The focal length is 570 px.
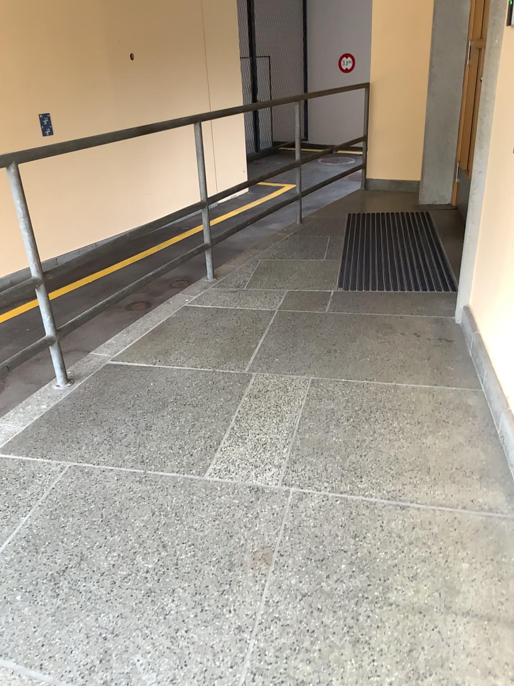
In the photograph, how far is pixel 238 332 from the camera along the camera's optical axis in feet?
9.16

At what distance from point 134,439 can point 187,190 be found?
1605mm

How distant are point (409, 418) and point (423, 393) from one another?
180 millimetres

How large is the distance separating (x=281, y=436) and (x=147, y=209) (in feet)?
4.65

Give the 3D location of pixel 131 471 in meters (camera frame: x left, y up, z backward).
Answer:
(0.41, -0.45, -1.87)

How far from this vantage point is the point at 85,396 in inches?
90.7

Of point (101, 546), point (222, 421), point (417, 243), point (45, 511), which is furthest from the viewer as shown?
point (417, 243)

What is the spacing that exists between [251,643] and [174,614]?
205mm

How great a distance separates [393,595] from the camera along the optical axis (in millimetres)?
1388

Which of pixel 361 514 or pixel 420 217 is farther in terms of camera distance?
pixel 420 217

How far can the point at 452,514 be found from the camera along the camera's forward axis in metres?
1.61

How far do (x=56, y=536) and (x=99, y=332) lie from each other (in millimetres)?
1090

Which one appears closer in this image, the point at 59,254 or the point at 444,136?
the point at 59,254

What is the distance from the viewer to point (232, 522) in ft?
5.36

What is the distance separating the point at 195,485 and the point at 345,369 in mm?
889

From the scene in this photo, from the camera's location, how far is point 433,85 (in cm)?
443

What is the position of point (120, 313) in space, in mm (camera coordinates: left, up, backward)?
(637, 103, -2672)

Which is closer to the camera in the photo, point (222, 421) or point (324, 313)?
point (222, 421)

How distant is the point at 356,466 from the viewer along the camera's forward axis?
72.1 inches

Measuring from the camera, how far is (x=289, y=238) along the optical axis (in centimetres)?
415

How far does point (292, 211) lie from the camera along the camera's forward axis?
4.57 m

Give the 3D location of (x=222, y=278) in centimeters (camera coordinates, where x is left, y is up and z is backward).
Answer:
(21, 35, -348)

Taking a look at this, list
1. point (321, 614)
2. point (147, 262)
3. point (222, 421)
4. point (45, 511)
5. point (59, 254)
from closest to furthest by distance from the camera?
point (321, 614), point (45, 511), point (222, 421), point (59, 254), point (147, 262)
